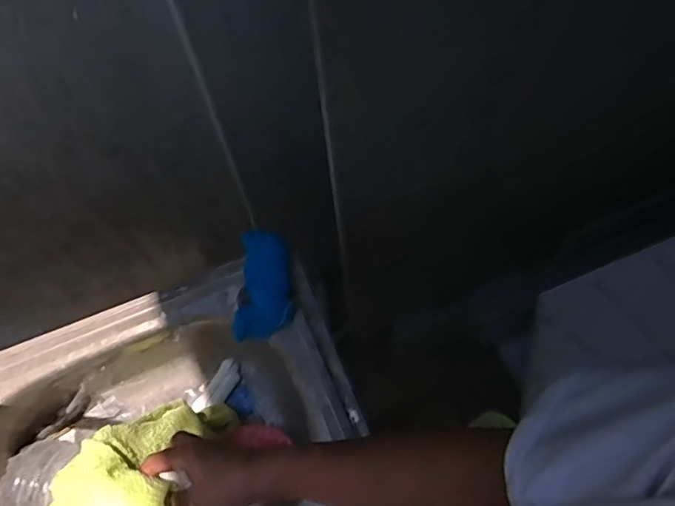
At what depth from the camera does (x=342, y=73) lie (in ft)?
3.481

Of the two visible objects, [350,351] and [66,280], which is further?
[350,351]

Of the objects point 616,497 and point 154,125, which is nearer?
point 616,497

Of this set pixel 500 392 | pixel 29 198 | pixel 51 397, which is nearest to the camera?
pixel 51 397

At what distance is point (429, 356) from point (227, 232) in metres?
0.575

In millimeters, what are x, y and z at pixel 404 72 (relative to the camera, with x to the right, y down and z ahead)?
(125, -338, 965)

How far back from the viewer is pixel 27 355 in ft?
2.055

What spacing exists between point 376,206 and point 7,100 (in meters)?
0.724

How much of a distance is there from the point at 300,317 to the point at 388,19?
60.2 cm

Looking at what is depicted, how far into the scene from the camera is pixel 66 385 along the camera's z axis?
0.723 meters

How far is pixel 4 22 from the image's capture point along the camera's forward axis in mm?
558

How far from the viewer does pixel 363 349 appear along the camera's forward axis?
4.203 feet

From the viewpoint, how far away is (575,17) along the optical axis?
60.9cm

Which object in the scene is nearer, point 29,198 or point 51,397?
point 51,397

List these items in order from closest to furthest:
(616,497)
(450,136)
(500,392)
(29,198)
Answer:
(616,497) → (29,198) → (450,136) → (500,392)

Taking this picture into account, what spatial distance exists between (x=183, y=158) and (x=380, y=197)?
0.458 metres

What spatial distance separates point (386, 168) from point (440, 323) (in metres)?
0.391

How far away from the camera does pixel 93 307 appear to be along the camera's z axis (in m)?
1.196

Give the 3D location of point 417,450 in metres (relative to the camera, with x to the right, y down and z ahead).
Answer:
(0.062, 0.155, 0.405)

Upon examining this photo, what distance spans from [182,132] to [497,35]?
49.5cm

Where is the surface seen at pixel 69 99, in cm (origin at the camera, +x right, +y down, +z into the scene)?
(-34.6, -19.8, 67.3)

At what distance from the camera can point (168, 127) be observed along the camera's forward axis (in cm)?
78.0

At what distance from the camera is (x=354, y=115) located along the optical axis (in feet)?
3.553
